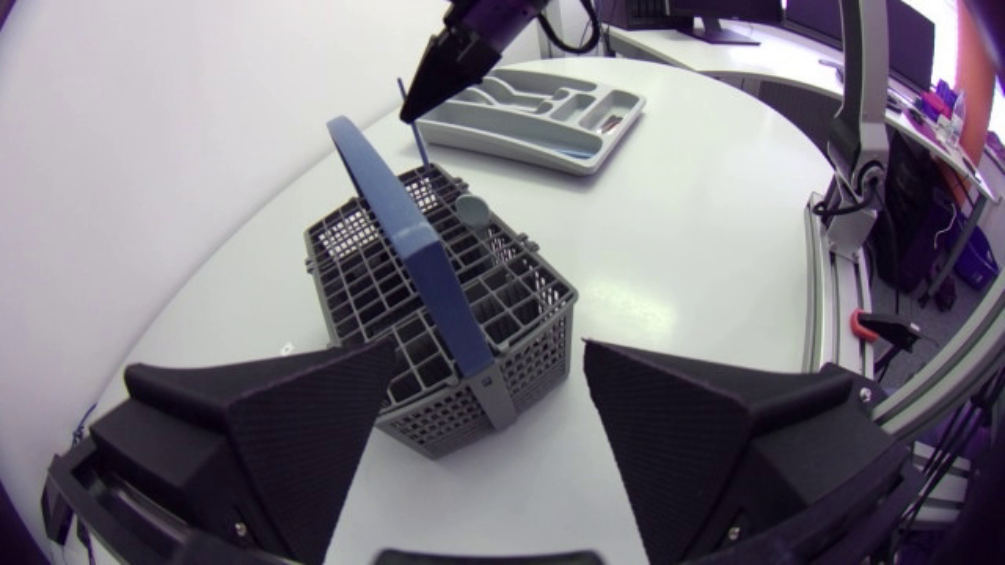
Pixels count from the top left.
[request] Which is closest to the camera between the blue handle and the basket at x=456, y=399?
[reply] the blue handle
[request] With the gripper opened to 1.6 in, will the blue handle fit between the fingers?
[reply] yes
